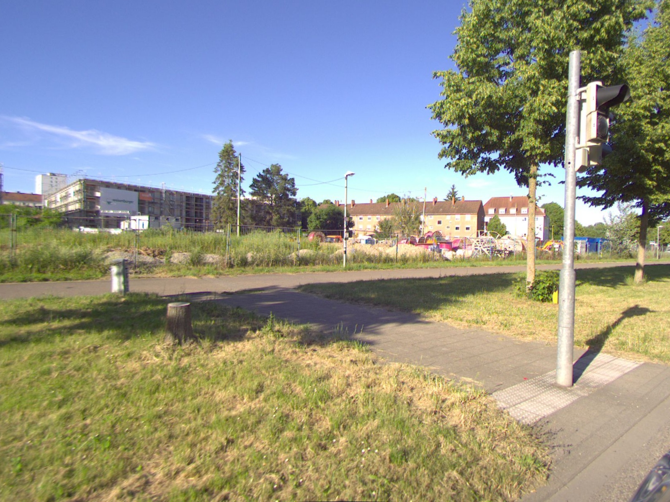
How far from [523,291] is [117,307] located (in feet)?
34.5

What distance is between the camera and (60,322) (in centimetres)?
673

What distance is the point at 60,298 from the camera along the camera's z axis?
29.3 feet

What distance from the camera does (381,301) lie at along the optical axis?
9.75m

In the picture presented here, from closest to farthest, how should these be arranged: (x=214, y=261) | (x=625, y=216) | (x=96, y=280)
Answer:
(x=96, y=280)
(x=214, y=261)
(x=625, y=216)

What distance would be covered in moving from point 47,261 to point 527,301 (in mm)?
15050

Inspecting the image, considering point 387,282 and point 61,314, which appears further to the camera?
point 387,282

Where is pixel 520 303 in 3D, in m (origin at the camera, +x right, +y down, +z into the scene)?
(4.84, 1.31, 10.73)

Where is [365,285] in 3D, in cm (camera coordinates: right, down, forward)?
(94, 102, 1255)

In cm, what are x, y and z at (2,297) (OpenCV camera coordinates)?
(-717, 97, 917)

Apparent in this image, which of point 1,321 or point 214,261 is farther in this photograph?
point 214,261

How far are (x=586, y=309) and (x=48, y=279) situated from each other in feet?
47.9

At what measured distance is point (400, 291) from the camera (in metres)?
11.4

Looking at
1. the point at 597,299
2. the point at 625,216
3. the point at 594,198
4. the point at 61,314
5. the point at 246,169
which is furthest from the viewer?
the point at 246,169

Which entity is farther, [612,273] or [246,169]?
[246,169]

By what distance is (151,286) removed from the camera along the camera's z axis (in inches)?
464

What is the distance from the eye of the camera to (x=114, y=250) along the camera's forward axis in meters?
16.4

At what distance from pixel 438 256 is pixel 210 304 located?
20.7 metres

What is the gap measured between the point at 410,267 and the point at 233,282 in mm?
11282

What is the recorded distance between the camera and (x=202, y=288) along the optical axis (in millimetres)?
11738

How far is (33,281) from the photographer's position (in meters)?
12.0

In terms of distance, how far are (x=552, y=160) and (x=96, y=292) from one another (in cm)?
1261

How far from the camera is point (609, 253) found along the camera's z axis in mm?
44894
